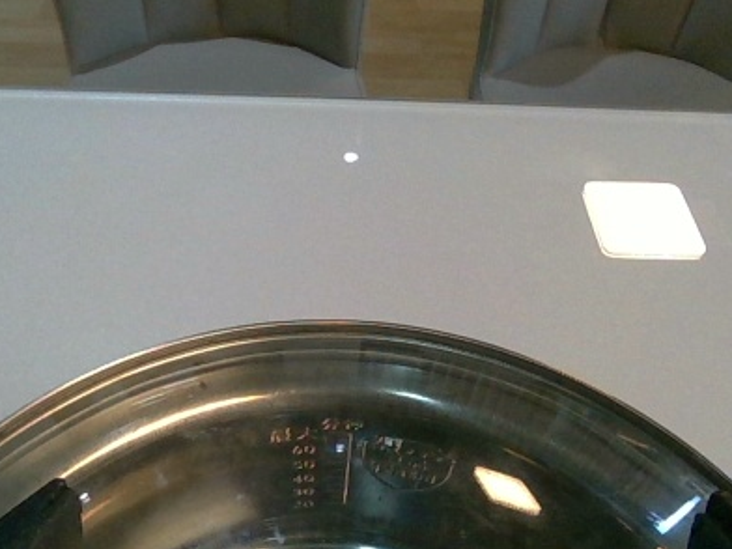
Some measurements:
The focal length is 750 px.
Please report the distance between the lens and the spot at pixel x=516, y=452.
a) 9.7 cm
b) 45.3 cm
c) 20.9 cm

c

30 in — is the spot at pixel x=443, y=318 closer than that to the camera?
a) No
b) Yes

b

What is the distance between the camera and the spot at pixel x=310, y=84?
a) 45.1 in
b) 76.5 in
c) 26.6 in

a

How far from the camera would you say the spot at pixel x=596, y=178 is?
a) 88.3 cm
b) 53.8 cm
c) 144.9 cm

b

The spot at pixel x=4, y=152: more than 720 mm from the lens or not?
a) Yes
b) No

b

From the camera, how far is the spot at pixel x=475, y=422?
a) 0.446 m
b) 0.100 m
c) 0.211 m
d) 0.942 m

c

